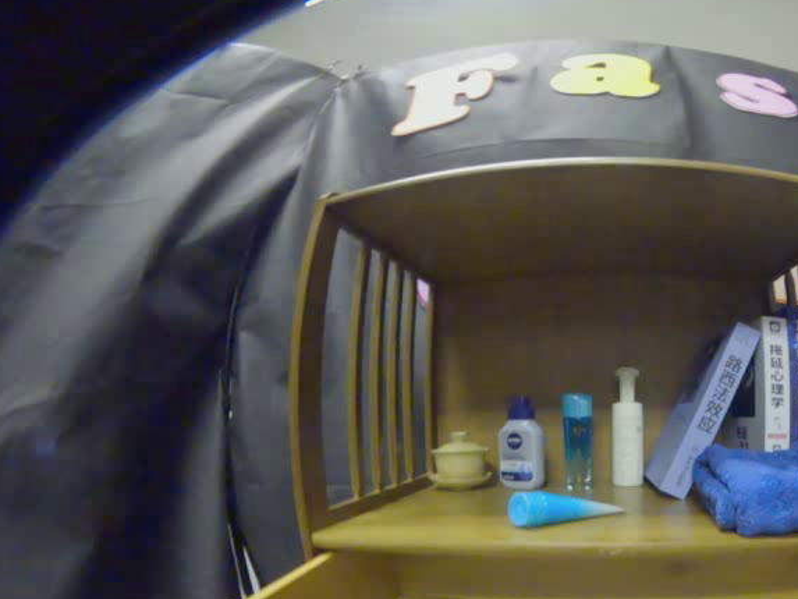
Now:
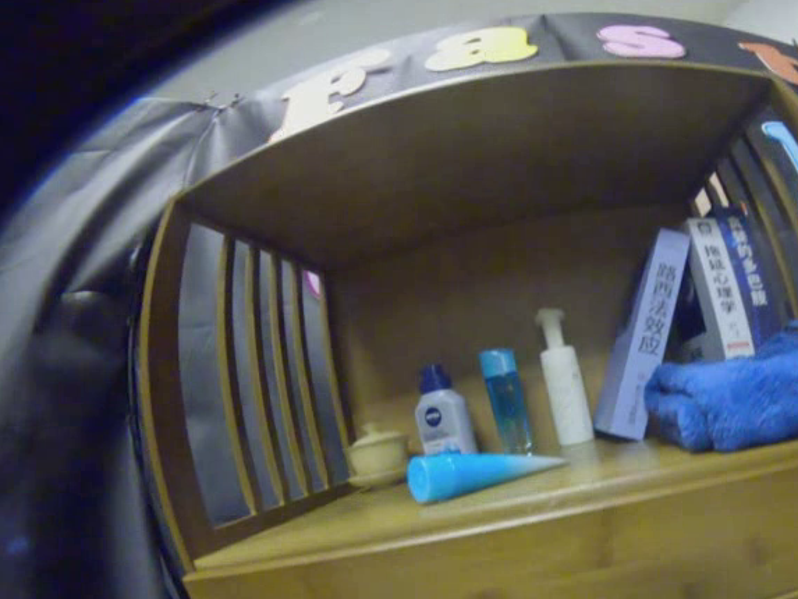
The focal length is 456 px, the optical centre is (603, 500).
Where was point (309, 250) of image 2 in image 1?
[425, 263]
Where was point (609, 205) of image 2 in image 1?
[701, 275]
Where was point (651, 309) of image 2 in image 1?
[714, 394]
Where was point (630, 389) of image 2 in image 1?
[683, 458]
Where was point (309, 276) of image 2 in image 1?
[421, 285]
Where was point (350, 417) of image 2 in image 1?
[436, 417]
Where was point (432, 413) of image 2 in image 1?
[514, 437]
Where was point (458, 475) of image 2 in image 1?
[539, 511]
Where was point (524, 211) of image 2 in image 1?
[626, 267]
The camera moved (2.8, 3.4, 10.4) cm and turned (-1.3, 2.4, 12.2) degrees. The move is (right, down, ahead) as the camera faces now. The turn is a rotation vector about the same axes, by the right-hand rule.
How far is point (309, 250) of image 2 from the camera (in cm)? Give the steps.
Match in image 1: (425, 263)
Lens distortion: too large to triangulate
Estimated depth ≈ 39.4 cm
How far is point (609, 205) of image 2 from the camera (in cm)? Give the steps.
Match in image 1: (701, 275)
Lens distortion: too large to triangulate
Estimated depth ≈ 49.9 cm
